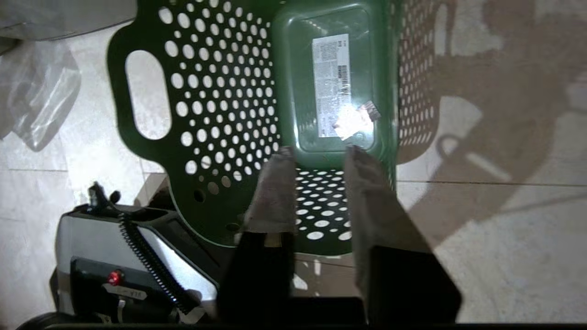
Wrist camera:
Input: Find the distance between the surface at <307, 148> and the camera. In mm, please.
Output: 615 millimeters.
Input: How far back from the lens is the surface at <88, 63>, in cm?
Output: 81.3 centimeters.
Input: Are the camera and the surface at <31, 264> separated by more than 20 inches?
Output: Yep.
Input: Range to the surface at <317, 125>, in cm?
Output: 60.2 centimeters.
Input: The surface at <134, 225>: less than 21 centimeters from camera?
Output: Nope.
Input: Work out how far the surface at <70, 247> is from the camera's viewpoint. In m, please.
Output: 0.600 meters.
